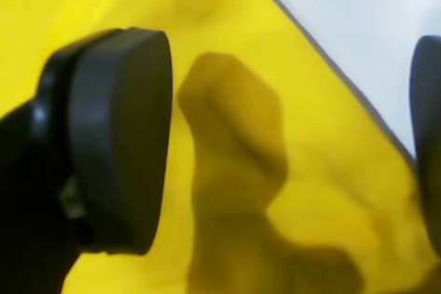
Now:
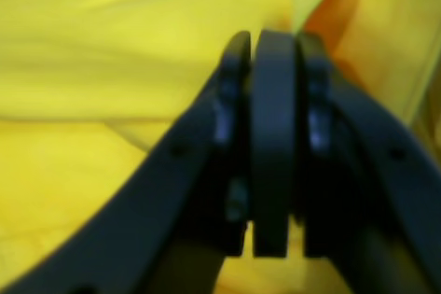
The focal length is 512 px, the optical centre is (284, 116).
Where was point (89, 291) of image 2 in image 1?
on the gripper
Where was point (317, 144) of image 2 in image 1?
moved
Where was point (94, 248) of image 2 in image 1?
on the gripper
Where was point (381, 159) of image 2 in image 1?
on the gripper
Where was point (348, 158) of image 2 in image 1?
on the gripper
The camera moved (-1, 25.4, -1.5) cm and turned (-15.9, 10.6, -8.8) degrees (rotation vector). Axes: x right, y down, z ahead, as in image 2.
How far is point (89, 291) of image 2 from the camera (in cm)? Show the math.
In image 1: it moves with the camera, so can't triangulate
Estimated depth: about 6.0 cm
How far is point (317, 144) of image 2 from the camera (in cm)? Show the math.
In image 1: it moved, so can't triangulate
Estimated depth: about 9.1 cm
